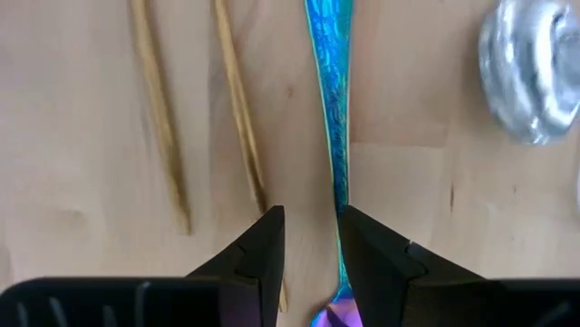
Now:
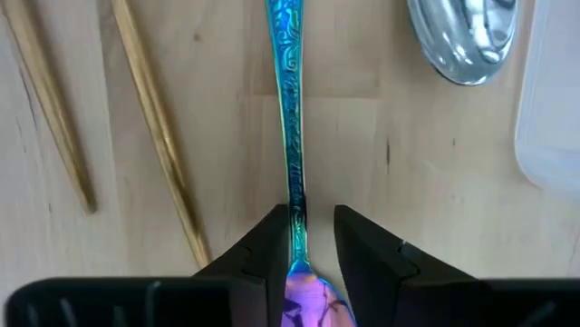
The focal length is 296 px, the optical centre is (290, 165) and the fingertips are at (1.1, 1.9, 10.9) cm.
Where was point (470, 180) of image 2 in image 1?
[530, 223]
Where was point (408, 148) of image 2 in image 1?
[471, 193]
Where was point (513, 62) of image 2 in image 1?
[577, 127]
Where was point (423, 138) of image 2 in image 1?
[486, 185]
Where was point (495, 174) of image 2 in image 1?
[553, 219]
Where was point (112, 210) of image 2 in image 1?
[204, 231]
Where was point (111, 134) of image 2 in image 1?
[209, 166]
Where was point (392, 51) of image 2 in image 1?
[462, 108]
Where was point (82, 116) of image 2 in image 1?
[186, 147]
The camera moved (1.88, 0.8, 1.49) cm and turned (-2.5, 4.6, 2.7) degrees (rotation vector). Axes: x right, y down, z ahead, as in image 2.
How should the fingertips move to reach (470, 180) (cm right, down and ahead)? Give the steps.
Same point in image 1: (530, 223)
Lens distortion: small
Without the rotation = (530, 223) rotated by (2.5, -4.6, -2.7) degrees = (494, 197)
Shift in x = 494 − 470 = 24 px
Pixels from centre = 494 − 290 = 204 px
Depth = (focal length × move right − pixels from centre × move ahead) ÷ shift = (296 × 1.88 − 204 × 1.49) ÷ 24 = (556.48 − 303.96) ÷ 24 = 252.52 ÷ 24 = 10.5 cm
Right of the camera = (x − centre x) × depth ÷ focal length = (470 − 290) × 10.5 ÷ 296 = 6.4 cm
Down from the camera = (y − centre y) × depth ÷ focal length = (180 − 165) × 10.5 ÷ 296 = 0.5 cm
Offset = (right, down, depth) − fingertips = (6.4, 0.5, 10.5) − (1.1, 1.9, 10.9) = (5.3, -1.4, -0.4) cm
If I closed now, would that point be between the fingertips? no
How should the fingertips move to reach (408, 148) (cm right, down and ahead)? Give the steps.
Same point in image 1: (471, 193)
Lens distortion: small
Without the rotation = (471, 193) rotated by (2.5, -4.6, -2.7) degrees = (440, 171)
Shift in x = 440 − 408 = 32 px
Pixels from centre = 440 − 290 = 150 px
Depth = (focal length × move right − pixels from centre × move ahead) ÷ shift = (296 × 1.88 − 150 × 1.49) ÷ 32 = (556.48 − 223.5) ÷ 32 = 332.98 ÷ 32 = 10.4 cm
Right of the camera = (x − centre x) × depth ÷ focal length = (408 − 290) × 10.4 ÷ 296 = 4.1 cm
Down from the camera = (y − centre y) × depth ÷ focal length = (148 − 165) × 10.4 ÷ 296 = -0.6 cm
Offset = (right, down, depth) − fingertips = (4.1, -0.6, 10.4) − (1.1, 1.9, 10.9) = (3.0, -2.5, -0.5) cm
If I closed now, would that point be between the fingertips? no
